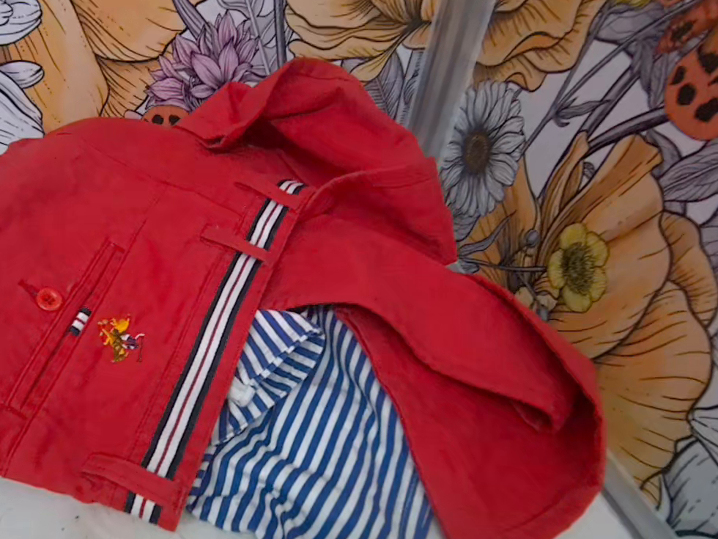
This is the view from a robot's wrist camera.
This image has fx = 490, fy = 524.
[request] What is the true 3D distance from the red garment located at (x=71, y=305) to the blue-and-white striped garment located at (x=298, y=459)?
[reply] 16.0 cm
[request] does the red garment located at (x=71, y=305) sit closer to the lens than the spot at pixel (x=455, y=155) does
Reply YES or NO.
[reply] YES
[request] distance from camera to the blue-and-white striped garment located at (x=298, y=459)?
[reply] 27.4 cm
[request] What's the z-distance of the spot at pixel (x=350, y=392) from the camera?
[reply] 30.7 cm
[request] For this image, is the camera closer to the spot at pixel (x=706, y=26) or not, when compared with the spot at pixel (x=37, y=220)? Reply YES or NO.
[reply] NO
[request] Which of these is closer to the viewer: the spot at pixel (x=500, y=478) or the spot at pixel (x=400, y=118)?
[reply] the spot at pixel (x=500, y=478)
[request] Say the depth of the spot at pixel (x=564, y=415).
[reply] 33.8 cm
